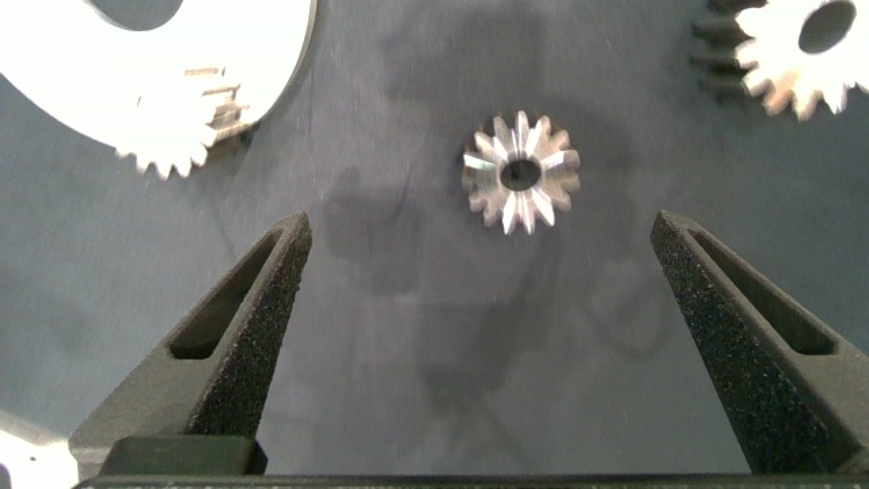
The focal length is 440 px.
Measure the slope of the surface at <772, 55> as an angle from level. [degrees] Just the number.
4
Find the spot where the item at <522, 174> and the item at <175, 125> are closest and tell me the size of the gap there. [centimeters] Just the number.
8
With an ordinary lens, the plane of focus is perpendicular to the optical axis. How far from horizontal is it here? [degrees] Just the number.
24
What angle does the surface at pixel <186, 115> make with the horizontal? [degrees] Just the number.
21
